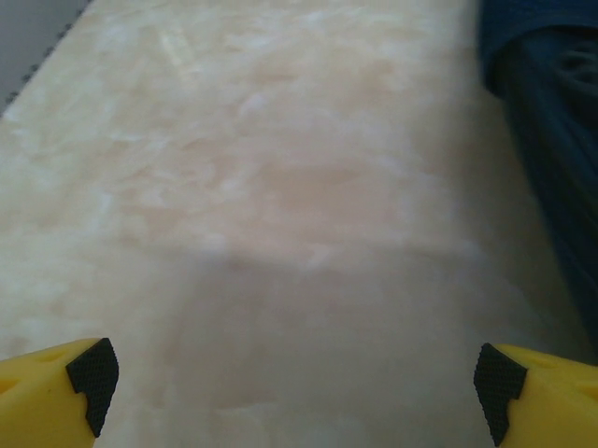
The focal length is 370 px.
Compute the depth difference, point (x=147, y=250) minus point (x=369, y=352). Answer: How much farther point (x=147, y=250) is than point (x=369, y=352) from the camera: 3.7 cm.
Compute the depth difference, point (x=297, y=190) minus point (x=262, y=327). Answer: How much farther point (x=297, y=190) is than point (x=262, y=327) from the camera: 3.0 cm.
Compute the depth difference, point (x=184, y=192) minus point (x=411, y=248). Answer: How much farther point (x=184, y=192) is than point (x=411, y=248) from the camera: 3.3 cm.
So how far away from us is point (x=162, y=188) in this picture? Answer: The camera sees point (x=162, y=188) at a depth of 19.3 cm.
